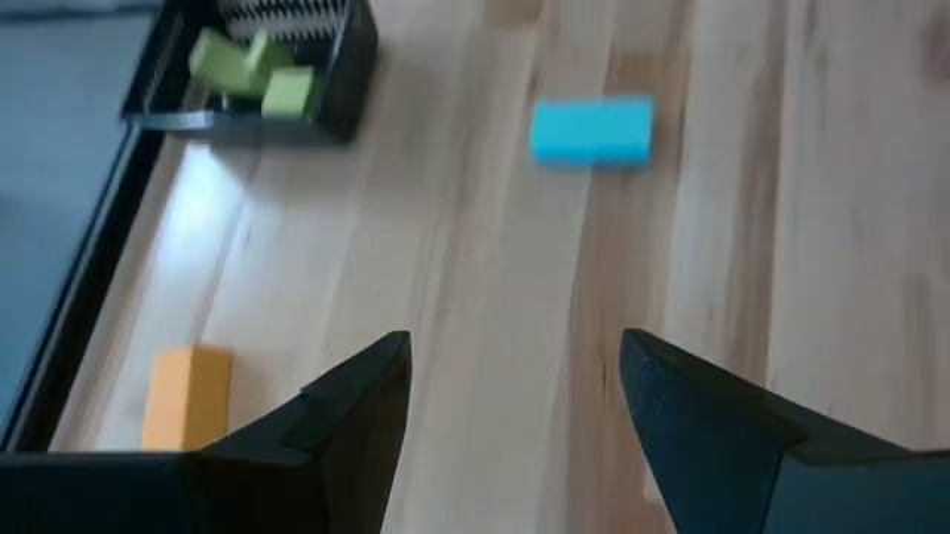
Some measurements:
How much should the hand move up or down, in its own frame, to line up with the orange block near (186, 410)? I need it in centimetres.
You'd move 10.2 cm down.

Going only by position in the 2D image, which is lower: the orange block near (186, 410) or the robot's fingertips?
In the 2D image, the orange block near (186, 410) appears lower than the robot's fingertips.

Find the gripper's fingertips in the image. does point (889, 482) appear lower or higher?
Point (889, 482) is lower in the image.

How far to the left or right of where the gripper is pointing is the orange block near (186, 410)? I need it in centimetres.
Estimate: 16.8 cm to the left.

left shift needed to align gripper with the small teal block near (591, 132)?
no

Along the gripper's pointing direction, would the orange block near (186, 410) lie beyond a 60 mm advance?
yes

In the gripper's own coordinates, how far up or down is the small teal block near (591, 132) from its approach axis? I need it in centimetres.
Move the gripper 3.8 cm up.

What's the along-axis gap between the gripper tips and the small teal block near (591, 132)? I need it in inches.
Roughly 6.2 in ahead of the tips.

